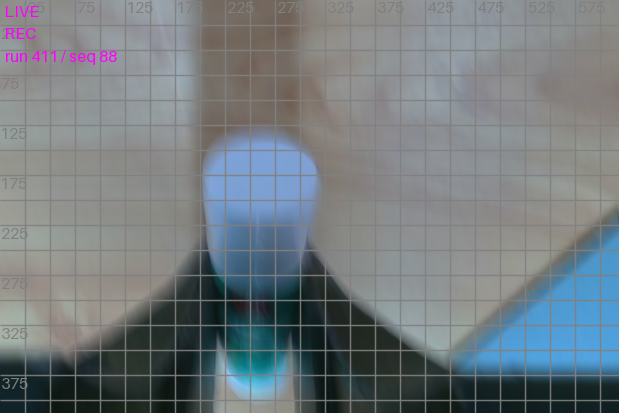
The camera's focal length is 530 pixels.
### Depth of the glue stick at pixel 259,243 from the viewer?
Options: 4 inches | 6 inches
4 inches

